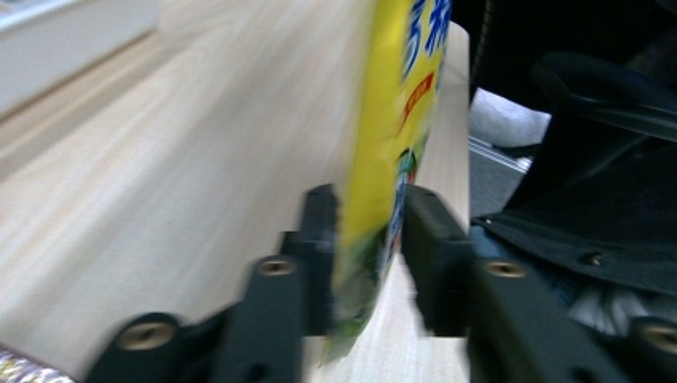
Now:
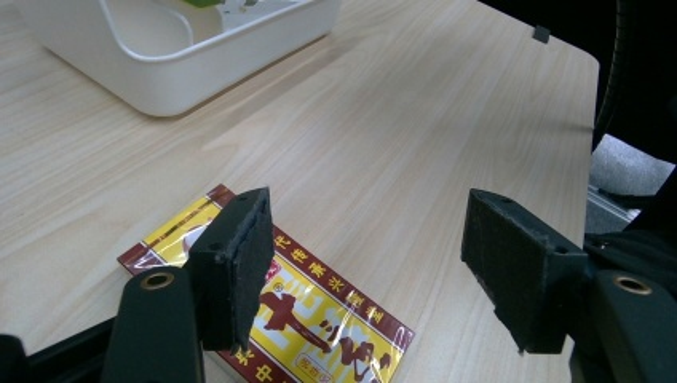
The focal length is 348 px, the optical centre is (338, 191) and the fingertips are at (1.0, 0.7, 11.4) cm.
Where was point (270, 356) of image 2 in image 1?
out of view
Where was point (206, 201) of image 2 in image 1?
out of view
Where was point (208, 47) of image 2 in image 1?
out of view
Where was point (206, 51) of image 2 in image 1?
out of view
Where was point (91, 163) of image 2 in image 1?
out of view
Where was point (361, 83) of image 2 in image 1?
[200, 92]
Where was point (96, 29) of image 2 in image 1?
out of view
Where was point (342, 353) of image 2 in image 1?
out of view
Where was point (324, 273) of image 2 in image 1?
out of view
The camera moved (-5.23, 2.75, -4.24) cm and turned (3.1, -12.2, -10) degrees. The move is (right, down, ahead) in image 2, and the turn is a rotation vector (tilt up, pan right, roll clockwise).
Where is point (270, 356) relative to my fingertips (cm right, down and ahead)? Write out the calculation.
Same point in image 1: out of view, so can't triangulate
Estimated depth ≈ 13.6 cm
Right of the camera = (x − centre x) × depth ÷ focal length = (270 − 338) × 13.6 ÷ 348 = -2.7 cm
Down from the camera = (y − centre y) × depth ÷ focal length = (356 − 191) × 13.6 ÷ 348 = 6.4 cm
Offset = (right, down, depth) − fingertips = (-2.7, 6.4, 13.6) − (1.0, 0.7, 11.4) = (-3.7, 5.7, 2.2) cm
Would closing now pinch that exact spot? no
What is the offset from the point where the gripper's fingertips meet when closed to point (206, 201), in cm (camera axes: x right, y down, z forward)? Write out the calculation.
Same point in image 1: out of view, so can't triangulate
Estimated depth ≈ 17.2 cm
Right of the camera = (x − centre x) × depth ÷ focal length = (206 − 338) × 17.2 ÷ 348 = -6.5 cm
Down from the camera = (y − centre y) × depth ÷ focal length = (201 − 191) × 17.2 ÷ 348 = 0.5 cm
Offset = (right, down, depth) − fingertips = (-6.5, 0.5, 17.2) − (1.0, 0.7, 11.4) = (-7.5, -0.2, 5.8) cm
Would closing now pinch that exact spot? no
